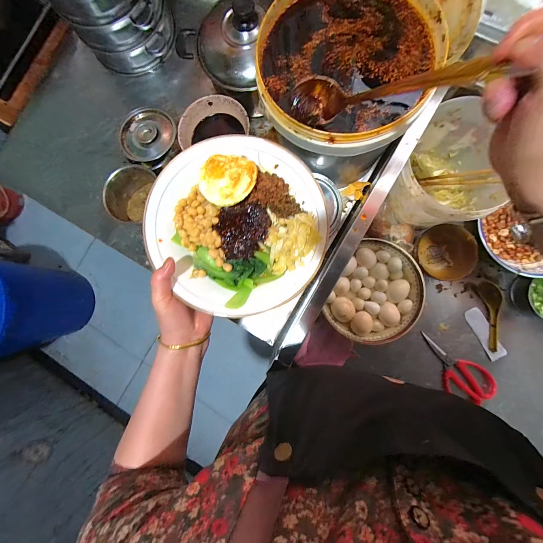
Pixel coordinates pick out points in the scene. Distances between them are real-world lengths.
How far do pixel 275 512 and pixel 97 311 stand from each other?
154.8 centimetres

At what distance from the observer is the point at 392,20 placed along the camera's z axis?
353 millimetres

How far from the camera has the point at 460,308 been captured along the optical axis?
1.914ft

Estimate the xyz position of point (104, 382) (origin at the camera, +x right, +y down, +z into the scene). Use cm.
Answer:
(-86.8, 57.9, 134.2)

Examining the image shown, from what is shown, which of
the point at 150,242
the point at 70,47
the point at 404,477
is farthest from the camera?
the point at 70,47

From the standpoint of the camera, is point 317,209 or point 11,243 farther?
point 11,243

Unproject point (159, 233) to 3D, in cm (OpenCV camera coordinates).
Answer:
(-14.0, -4.7, 32.2)

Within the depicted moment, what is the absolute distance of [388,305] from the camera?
53.3cm

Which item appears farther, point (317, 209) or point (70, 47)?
point (70, 47)

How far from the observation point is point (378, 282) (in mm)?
537

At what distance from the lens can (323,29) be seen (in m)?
0.361

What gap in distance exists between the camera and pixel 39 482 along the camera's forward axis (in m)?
0.877

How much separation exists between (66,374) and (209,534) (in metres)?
1.530

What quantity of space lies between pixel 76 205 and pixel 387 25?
649mm

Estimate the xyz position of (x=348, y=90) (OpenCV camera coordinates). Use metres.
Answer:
(0.105, -0.247, 0.352)

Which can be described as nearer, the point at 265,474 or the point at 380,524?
the point at 380,524

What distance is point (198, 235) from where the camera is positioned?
1.047ft

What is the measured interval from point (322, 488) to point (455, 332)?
1.764ft

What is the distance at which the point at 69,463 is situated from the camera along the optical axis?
961 mm

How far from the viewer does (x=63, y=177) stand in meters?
0.544

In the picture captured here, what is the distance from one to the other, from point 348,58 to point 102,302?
1.533 metres

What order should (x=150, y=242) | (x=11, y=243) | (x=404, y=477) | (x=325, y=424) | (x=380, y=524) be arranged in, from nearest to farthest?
(x=380, y=524) → (x=404, y=477) → (x=325, y=424) → (x=150, y=242) → (x=11, y=243)

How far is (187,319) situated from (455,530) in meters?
0.290
